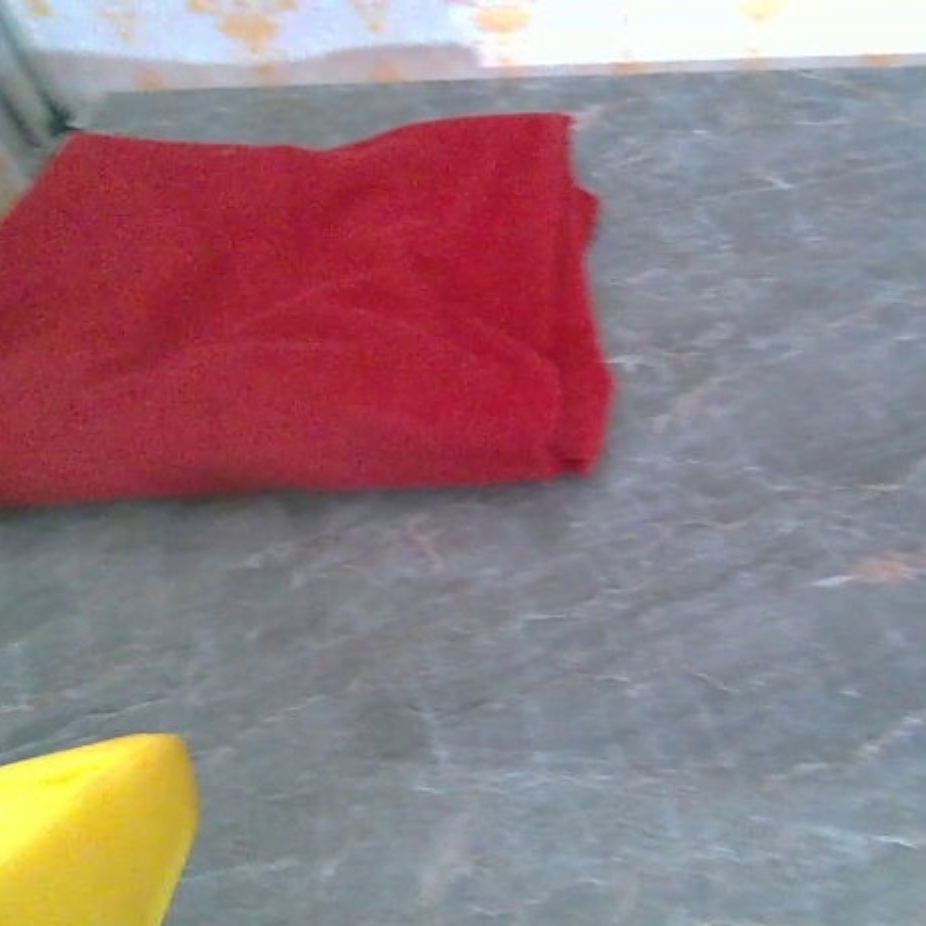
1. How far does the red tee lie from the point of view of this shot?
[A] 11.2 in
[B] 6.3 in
[A] 11.2 in
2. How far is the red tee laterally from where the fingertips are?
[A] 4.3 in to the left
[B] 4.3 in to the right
[A] 4.3 in to the left
